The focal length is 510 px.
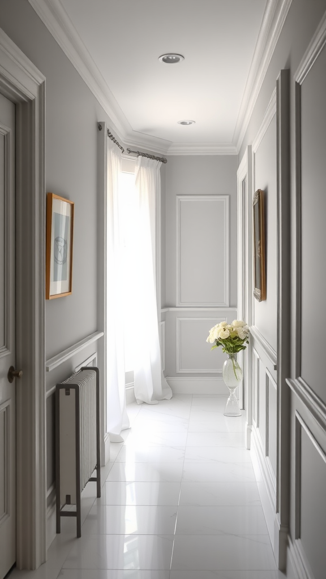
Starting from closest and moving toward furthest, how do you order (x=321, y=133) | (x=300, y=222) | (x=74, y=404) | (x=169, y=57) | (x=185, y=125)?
(x=321, y=133) → (x=300, y=222) → (x=74, y=404) → (x=169, y=57) → (x=185, y=125)

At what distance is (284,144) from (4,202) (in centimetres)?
131

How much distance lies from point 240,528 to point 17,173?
86.8 inches

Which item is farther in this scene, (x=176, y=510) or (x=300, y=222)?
(x=176, y=510)

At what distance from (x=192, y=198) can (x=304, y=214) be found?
13.1 ft

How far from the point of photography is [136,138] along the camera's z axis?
5.39 m

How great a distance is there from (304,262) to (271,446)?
138cm

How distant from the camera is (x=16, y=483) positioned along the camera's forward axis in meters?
2.40

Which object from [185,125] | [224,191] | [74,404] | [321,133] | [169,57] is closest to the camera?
[321,133]

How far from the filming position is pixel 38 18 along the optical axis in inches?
99.6

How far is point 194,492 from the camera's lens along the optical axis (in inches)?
129

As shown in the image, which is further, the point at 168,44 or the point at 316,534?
the point at 168,44

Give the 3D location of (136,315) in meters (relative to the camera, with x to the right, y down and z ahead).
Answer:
(-0.28, 0.28, 5.41)

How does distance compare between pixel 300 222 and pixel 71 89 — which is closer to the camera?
pixel 300 222

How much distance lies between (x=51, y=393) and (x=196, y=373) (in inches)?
135

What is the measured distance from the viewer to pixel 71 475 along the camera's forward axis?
108 inches

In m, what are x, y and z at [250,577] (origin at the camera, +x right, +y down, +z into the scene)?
(0.40, 1.32, 2.32)

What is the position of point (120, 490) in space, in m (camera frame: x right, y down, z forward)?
(-0.28, 1.31, 3.30)

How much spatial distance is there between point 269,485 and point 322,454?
4.57 feet

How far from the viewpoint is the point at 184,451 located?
4027 mm

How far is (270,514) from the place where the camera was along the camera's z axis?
2.78 m

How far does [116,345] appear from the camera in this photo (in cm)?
443

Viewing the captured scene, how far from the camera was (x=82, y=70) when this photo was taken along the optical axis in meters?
3.39
